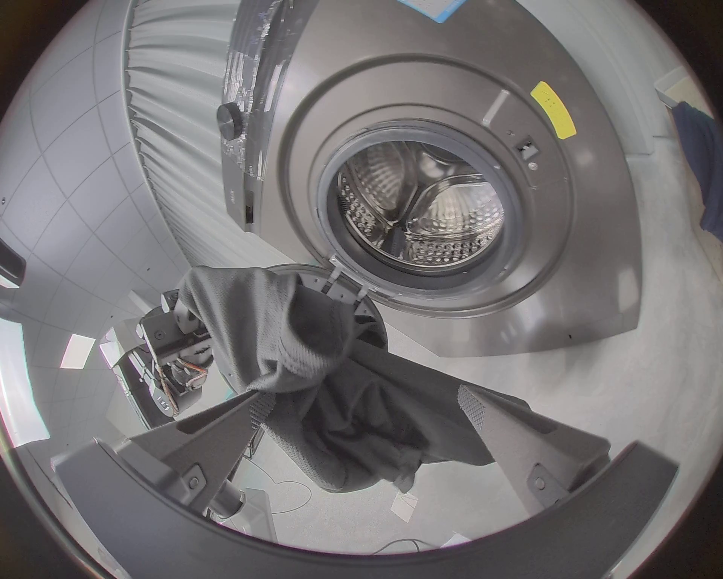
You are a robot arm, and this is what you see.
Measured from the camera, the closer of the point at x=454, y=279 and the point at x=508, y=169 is the point at x=508, y=169.
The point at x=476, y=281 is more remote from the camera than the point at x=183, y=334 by sixteen centimetres.
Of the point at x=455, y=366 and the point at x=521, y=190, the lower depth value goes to the point at x=521, y=190.
